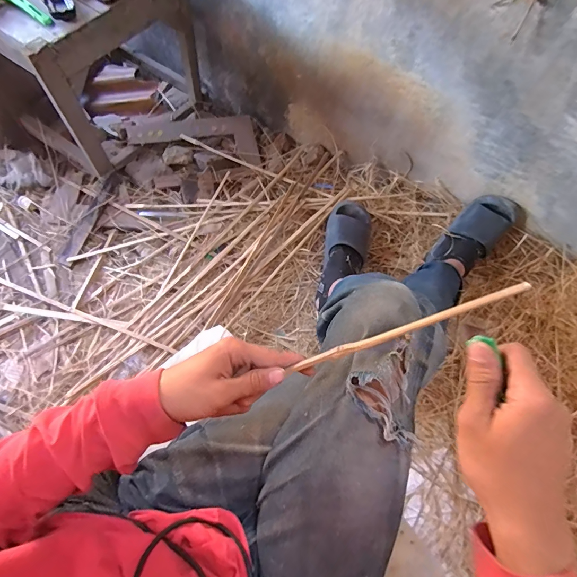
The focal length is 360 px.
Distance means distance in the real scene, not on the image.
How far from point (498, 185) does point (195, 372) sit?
910 mm

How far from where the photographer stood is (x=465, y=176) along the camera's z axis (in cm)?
94.0

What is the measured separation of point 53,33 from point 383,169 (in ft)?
2.770

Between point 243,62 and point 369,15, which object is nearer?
point 369,15

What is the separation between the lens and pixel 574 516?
749 mm

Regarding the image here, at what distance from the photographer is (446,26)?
0.686 m

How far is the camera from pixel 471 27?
67.0 cm

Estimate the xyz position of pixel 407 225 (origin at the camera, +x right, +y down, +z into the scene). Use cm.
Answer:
(34.1, -18.1, 102.6)

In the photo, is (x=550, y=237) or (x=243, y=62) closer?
(x=550, y=237)

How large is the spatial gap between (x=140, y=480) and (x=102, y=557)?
10.0 centimetres

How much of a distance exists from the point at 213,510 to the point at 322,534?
134 mm

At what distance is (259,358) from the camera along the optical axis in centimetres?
35.2

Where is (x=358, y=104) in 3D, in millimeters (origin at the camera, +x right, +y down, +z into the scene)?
(190, -497, 963)

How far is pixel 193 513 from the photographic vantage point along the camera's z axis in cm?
41.3

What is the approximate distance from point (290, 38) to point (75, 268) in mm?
816

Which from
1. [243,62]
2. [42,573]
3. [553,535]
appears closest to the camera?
[553,535]

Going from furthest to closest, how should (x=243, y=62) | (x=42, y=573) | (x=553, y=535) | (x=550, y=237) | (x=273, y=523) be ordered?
(x=243, y=62) > (x=550, y=237) > (x=273, y=523) > (x=42, y=573) > (x=553, y=535)

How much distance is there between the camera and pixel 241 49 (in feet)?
3.310

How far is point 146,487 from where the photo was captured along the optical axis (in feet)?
1.453

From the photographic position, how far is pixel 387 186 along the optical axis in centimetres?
104.7

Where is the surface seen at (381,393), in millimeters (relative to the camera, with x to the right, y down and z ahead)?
(97, 109, 373)

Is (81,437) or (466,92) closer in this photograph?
(81,437)

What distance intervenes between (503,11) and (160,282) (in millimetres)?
916
